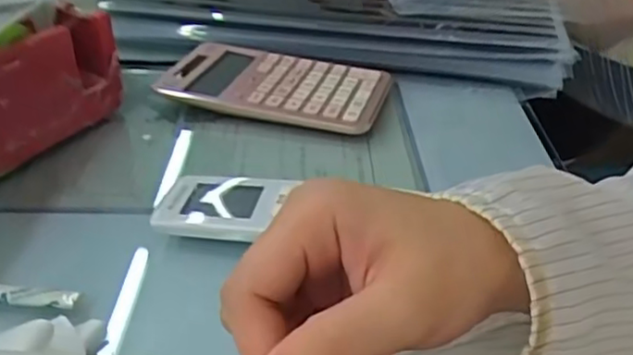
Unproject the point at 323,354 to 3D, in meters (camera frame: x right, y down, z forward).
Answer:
(0.002, 0.053, 0.194)

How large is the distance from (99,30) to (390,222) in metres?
0.354

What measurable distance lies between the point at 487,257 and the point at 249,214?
0.180 metres

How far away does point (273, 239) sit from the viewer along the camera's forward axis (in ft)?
0.703

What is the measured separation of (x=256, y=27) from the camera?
2.106 ft

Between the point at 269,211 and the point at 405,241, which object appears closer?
the point at 405,241

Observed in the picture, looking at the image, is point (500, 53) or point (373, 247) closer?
point (373, 247)

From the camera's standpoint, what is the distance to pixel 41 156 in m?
0.466

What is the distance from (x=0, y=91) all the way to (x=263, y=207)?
0.628 feet

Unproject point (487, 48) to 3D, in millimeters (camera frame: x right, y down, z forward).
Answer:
(153, -115, 586)

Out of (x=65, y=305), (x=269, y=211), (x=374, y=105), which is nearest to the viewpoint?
(x=65, y=305)

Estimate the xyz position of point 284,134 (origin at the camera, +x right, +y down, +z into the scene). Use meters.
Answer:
(-0.025, -0.033, 0.505)

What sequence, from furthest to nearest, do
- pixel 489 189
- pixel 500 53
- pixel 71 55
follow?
pixel 500 53, pixel 71 55, pixel 489 189

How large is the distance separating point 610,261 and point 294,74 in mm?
343

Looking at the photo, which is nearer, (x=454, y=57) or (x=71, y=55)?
(x=71, y=55)

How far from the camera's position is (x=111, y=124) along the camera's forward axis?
0.514 m

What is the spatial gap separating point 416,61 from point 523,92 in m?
0.095

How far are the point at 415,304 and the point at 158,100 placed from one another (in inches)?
15.26

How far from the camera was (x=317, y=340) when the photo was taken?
195mm

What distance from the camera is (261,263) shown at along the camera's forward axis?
21.2cm

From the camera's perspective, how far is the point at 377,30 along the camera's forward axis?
2.027 feet

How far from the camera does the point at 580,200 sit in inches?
10.48

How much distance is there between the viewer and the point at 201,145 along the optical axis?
50.0cm
